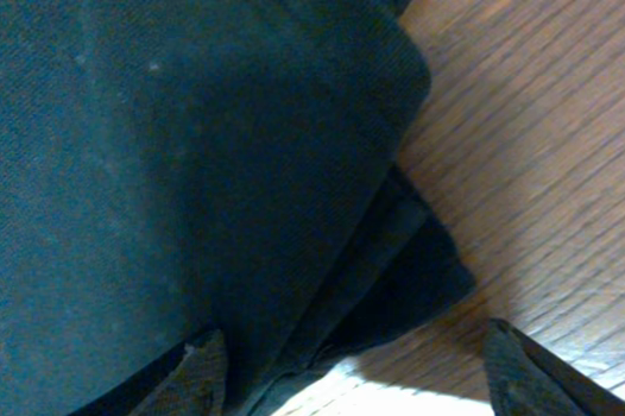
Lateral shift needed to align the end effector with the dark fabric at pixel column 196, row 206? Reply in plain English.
The side-to-side move that centers the gripper on the dark fabric at pixel column 196, row 206 is 37 millimeters to the left.
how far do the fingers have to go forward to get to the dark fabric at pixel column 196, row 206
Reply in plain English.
Moving straight along its axis, the tool tip reaches the level of the dark fabric at pixel column 196, row 206 after 11 millimeters.
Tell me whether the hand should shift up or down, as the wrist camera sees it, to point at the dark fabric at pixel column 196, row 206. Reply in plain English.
Pointing the TCP at the dark fabric at pixel column 196, row 206 means moving it in the image up.
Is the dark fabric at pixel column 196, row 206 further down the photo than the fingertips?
No.
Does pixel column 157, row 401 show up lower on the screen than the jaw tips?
Yes.
